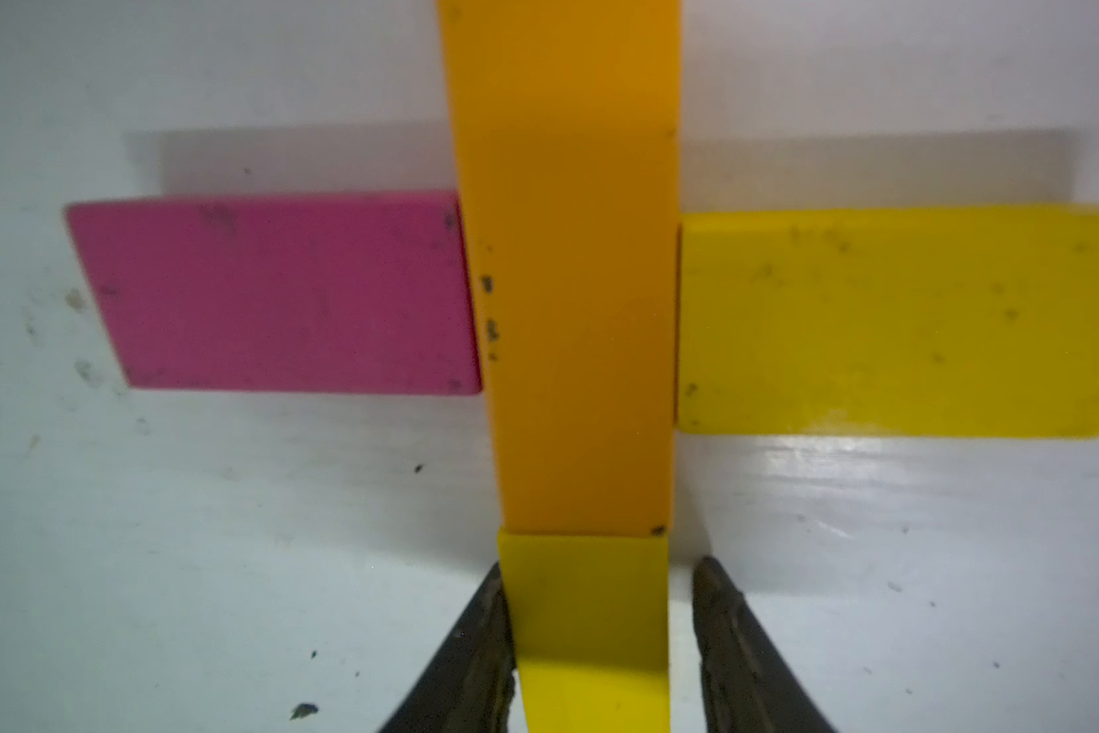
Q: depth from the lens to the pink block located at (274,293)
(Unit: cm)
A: I'd estimate 6.7 cm.
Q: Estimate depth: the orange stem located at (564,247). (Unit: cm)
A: The orange stem located at (564,247) sits about 6.1 cm away.
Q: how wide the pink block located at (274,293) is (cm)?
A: 2.9 cm wide.
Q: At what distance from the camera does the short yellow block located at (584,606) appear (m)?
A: I'd estimate 0.080 m.
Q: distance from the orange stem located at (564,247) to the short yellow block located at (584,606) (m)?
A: Close to 0.060 m.
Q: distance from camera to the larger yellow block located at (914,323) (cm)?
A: 6.1 cm.
